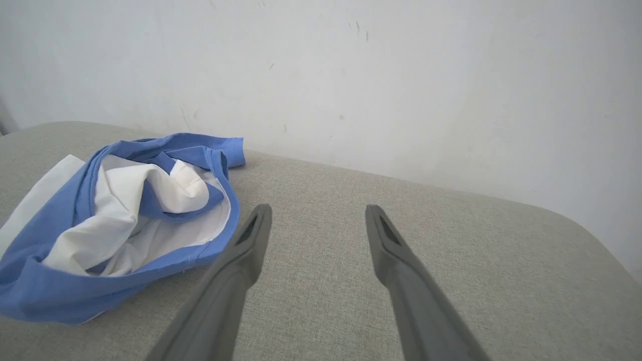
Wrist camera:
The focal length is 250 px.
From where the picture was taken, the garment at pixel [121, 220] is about 18.4 cm away.
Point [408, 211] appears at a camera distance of 33.1 cm.
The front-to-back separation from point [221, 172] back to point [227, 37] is 21.6 cm.
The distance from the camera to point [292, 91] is 51.1 cm.
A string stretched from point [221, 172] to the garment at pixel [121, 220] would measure 10.1 cm.
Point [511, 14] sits 35.7 cm from the camera.
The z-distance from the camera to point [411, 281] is 7.1 cm.
